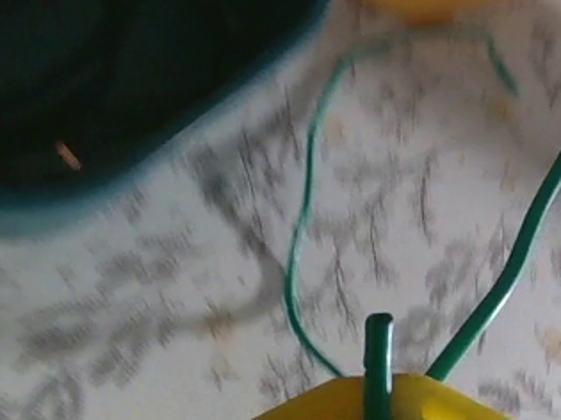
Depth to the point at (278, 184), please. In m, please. About 0.278 m.
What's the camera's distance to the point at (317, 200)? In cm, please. About 28.2 cm.
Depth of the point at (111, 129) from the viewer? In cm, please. About 26.1 cm.
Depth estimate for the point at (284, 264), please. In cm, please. About 26.7 cm.
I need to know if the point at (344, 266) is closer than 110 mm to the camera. No.
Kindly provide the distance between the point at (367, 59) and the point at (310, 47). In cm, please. About 2.8 cm.
